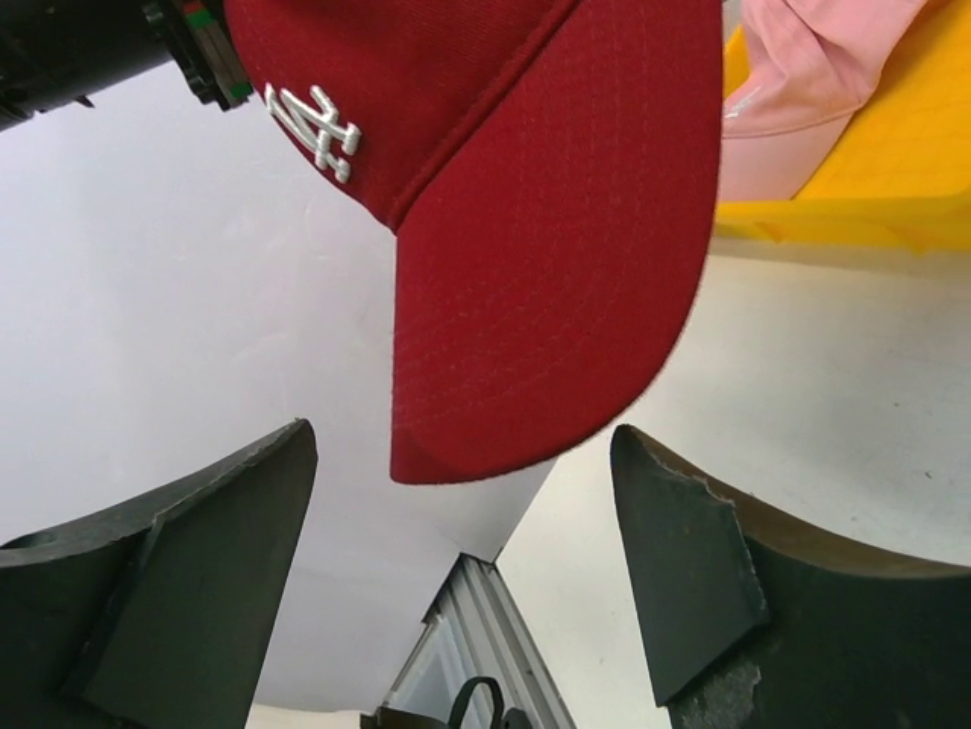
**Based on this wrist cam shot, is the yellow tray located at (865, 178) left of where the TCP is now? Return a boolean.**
false

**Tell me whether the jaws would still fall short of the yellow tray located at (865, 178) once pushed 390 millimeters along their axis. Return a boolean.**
false

